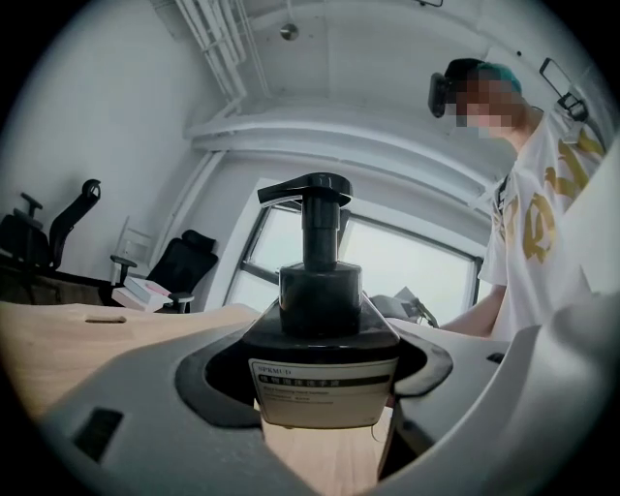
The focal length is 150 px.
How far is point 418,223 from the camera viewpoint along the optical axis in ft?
3.899

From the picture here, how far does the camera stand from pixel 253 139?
1.111 meters

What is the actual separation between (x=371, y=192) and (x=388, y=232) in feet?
1.587

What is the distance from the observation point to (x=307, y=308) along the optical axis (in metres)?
0.080

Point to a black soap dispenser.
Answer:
(320, 338)

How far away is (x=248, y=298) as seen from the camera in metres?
1.408

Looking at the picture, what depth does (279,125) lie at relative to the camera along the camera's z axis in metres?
0.917

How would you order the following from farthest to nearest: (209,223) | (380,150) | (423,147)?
(209,223) > (380,150) > (423,147)

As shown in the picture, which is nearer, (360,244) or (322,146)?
(322,146)

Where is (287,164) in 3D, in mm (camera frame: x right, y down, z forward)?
(-294, -878, 1382)

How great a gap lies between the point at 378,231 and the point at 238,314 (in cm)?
140.4

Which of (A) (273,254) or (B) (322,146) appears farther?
(A) (273,254)

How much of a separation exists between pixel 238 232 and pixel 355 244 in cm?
115.5

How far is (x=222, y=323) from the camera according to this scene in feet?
1.550

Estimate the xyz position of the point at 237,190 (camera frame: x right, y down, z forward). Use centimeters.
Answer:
(-81.5, -61.5, 137.5)

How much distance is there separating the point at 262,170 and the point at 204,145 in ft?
2.641

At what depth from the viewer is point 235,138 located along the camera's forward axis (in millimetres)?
1157

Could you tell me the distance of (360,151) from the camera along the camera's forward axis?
94.3 cm
